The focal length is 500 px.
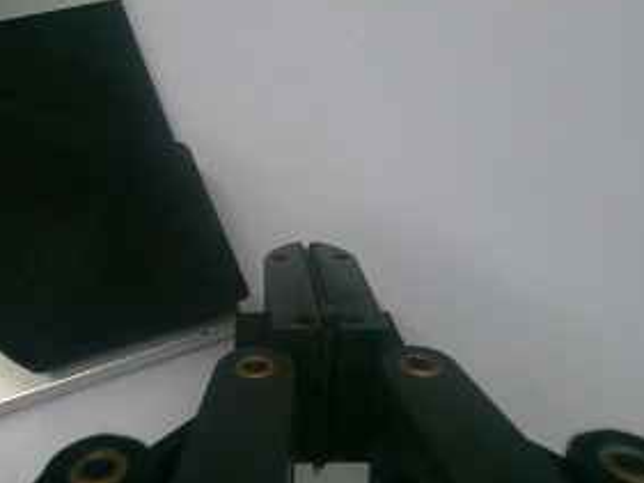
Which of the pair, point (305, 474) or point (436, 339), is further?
point (436, 339)

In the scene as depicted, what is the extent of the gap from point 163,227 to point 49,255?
0.095 ft

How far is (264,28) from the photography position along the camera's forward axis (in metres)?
0.174

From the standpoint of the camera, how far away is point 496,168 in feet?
0.502

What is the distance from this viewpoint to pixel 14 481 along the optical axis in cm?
9.2

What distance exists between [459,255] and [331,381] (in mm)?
70

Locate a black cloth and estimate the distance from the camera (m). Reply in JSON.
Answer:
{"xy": [10, 250], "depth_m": 0.114}

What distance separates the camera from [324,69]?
0.166m

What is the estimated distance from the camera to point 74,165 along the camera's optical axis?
13.0 cm

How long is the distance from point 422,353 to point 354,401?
1.3 centimetres

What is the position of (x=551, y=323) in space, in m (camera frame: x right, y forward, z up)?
(0.055, 0.129, -0.020)

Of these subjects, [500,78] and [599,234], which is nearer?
[599,234]

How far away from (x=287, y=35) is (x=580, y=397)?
13.9 centimetres

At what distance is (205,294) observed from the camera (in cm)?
11.8

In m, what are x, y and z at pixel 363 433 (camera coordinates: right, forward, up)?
(0.006, 0.078, -0.030)

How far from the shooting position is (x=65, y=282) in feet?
0.370

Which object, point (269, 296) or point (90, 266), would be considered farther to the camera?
point (90, 266)

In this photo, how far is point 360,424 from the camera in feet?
0.254
